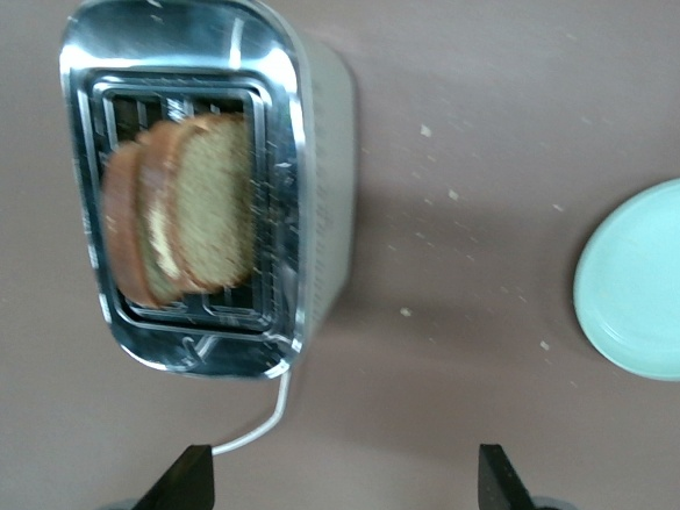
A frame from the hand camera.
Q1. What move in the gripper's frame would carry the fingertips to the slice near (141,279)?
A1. left 13.0 cm, then up 5.6 cm, then forward 10.9 cm

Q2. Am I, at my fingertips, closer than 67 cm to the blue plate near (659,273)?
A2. yes

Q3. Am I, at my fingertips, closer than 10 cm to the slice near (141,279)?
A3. no

